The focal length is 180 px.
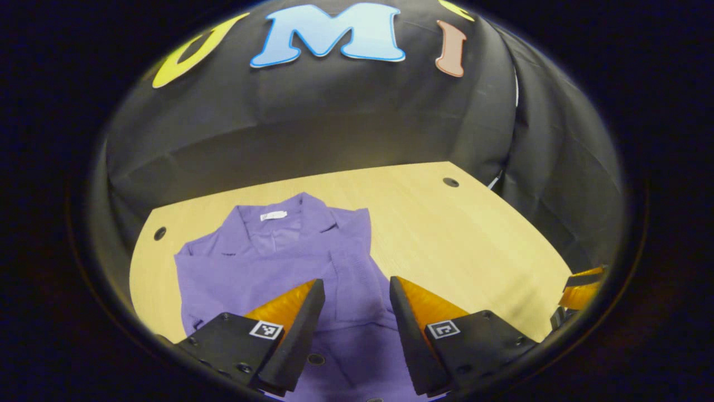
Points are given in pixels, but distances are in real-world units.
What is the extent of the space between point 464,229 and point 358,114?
41.3cm

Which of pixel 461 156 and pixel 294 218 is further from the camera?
pixel 461 156

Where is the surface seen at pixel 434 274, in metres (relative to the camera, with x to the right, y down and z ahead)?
(0.128, 0.128, 0.251)

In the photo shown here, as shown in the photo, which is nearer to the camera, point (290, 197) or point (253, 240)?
point (253, 240)

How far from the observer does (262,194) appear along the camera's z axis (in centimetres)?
42.7

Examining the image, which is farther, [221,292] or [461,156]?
[461,156]

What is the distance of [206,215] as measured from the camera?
1.123ft

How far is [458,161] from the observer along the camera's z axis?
0.629 meters

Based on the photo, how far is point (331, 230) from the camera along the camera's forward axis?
0.998 feet

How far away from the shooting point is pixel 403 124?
0.477 metres

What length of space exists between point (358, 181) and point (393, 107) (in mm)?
268

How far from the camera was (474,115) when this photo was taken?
0.489 meters

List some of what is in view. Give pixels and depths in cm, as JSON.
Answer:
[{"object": "garment", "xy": [290, 257], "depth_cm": 24.8}]

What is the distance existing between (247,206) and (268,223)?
0.084 meters

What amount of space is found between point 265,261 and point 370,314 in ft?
0.577

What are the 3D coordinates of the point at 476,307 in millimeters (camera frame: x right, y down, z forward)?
(188, 182, 187)

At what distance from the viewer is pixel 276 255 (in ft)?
0.817

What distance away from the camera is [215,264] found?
21.5cm
